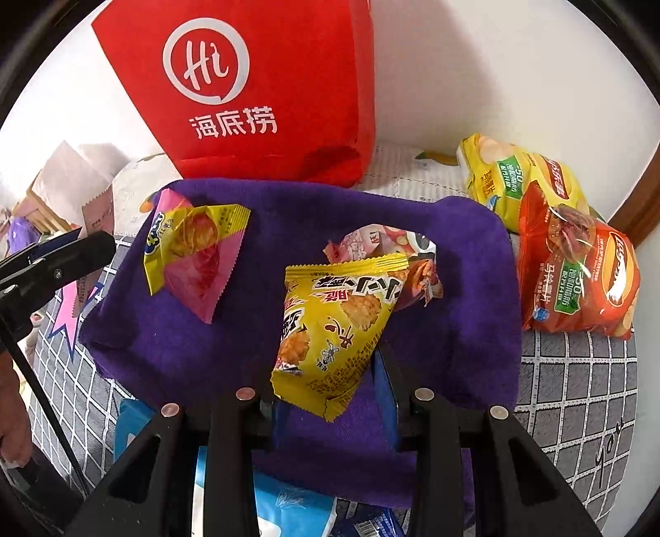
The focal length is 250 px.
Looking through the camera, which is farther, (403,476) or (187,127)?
(187,127)

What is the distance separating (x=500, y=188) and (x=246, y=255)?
228 millimetres

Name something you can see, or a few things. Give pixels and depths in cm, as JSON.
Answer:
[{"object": "yellow packet", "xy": [334, 326], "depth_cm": 9.4}]

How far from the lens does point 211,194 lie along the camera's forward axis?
218 millimetres

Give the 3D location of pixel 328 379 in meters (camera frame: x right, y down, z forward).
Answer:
(-0.002, 0.036, 0.089)

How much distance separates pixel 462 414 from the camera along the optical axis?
0.226ft

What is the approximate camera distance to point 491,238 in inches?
6.33

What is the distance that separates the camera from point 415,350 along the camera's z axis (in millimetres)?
167

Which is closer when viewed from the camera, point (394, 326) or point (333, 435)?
point (333, 435)

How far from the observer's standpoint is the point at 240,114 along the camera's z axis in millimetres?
164

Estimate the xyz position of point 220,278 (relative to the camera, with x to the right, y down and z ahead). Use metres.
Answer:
(-0.093, -0.002, 0.191)

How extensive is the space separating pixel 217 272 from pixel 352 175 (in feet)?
0.478

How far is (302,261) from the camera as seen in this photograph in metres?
0.203

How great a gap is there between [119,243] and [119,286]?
109 millimetres

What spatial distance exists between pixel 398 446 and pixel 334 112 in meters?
0.197

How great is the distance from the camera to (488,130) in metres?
0.227

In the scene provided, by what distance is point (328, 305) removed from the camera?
0.100 metres

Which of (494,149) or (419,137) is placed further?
(419,137)
